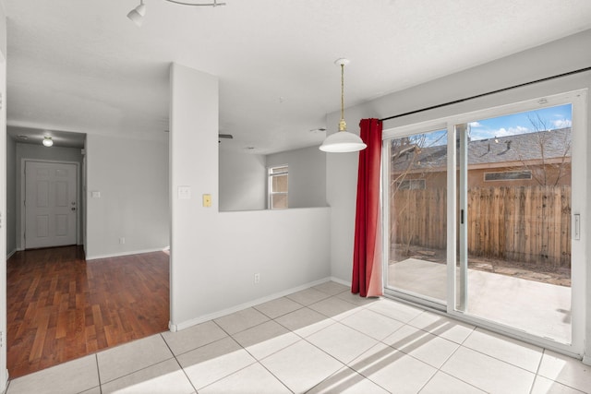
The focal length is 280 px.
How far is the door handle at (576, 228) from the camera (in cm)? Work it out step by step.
Opposite edges: (576, 213), (576, 240)
Real size: about 22.2 cm
Size in pixels = 240 - 213 = 27 px
Distance = focal length * real size / size in pixels = 280 * 22.2 / 27 = 230.2 cm
